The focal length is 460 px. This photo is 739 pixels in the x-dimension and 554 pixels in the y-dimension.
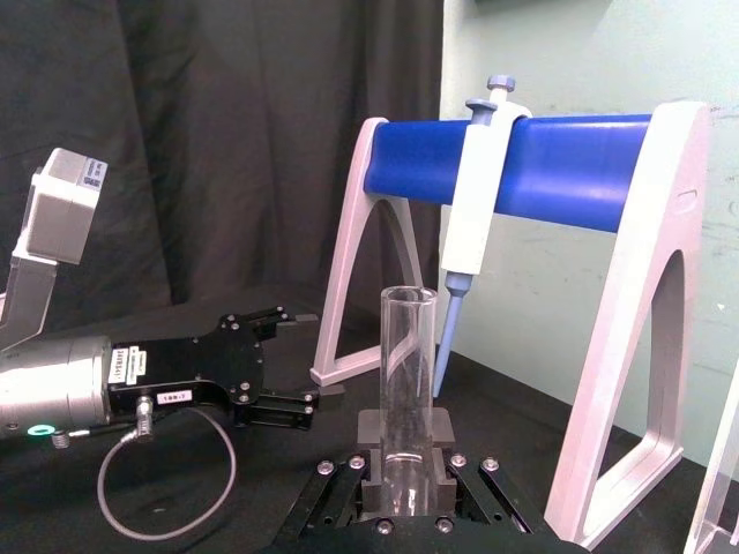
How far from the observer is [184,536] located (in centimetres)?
31.4

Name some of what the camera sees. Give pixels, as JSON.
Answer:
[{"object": "tube", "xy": [409, 368]}]

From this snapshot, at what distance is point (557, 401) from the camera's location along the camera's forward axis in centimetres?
46.7

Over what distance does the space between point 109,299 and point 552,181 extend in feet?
2.050

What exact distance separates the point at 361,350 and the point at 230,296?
28.7 cm

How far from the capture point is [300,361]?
54.8cm

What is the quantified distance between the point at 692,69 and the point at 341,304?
0.524 meters

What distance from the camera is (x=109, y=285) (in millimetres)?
653

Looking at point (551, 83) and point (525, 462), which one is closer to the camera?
point (525, 462)

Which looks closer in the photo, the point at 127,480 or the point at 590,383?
the point at 590,383

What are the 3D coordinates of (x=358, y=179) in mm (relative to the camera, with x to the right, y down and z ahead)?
(-10, -100, 462)

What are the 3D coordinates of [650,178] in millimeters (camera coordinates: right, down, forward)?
(151, -54, 242)

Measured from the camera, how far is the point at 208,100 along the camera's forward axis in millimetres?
670

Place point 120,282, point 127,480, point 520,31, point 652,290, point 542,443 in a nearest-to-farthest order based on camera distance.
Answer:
point 652,290
point 127,480
point 542,443
point 120,282
point 520,31

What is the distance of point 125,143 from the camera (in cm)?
60.7

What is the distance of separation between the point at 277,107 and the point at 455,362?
48.6cm

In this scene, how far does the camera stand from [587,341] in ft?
2.512

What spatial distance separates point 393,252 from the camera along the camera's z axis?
3.024 ft
